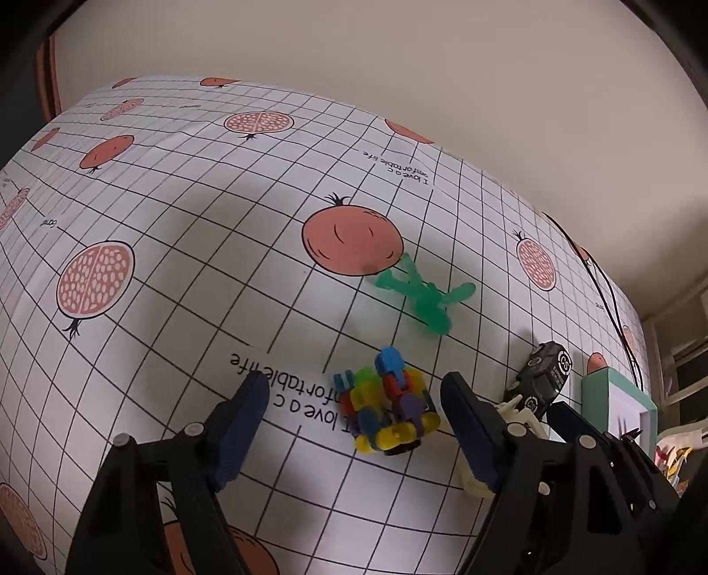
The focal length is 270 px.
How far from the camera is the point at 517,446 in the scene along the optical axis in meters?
0.065

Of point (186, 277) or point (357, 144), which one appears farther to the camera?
point (357, 144)

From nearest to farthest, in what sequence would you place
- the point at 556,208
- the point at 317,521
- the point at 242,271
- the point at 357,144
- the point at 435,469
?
1. the point at 317,521
2. the point at 435,469
3. the point at 242,271
4. the point at 357,144
5. the point at 556,208

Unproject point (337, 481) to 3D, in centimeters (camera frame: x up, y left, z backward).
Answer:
(-8.4, 0.7, -10.9)

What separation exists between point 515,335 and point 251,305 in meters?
0.185

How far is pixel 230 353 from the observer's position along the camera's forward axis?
0.124 m

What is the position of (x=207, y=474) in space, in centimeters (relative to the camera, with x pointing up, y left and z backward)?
(-4.5, 3.9, -5.4)

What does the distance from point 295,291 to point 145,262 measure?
0.099 metres

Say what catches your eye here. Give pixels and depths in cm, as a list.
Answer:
- multicoloured block toy (385, 409): 10.5 cm

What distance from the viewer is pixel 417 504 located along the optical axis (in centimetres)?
11.1

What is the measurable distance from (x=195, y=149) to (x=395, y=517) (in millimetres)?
308

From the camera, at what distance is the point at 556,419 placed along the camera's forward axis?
0.126 meters

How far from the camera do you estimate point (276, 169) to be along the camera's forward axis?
19.3 centimetres

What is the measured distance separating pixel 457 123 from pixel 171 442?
0.408 m

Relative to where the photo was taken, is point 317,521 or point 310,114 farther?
point 310,114

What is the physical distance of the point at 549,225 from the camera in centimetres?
28.5

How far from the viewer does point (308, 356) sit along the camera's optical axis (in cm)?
13.5

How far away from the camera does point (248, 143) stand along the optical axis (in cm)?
20.2
